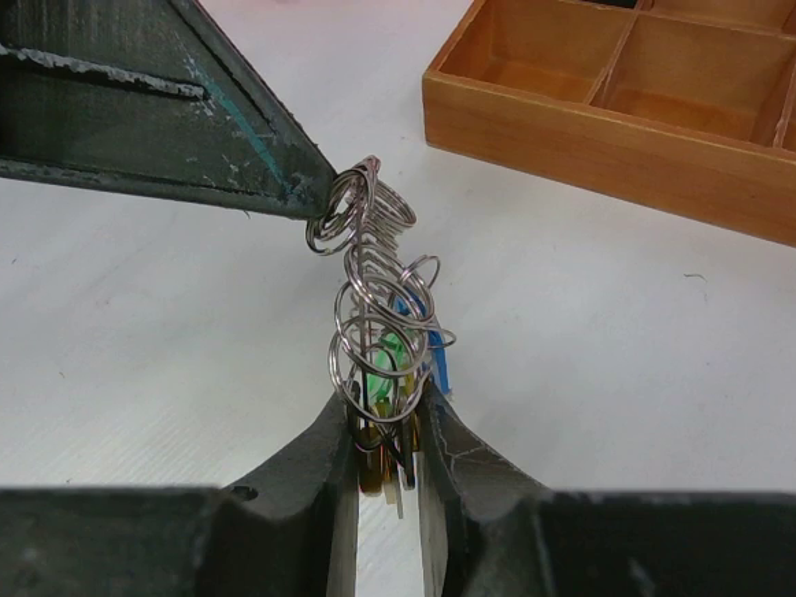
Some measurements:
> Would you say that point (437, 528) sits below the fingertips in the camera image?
Yes.
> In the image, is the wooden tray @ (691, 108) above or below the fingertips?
Above.
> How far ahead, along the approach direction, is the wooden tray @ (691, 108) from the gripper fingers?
218 mm.
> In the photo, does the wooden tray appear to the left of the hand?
No.
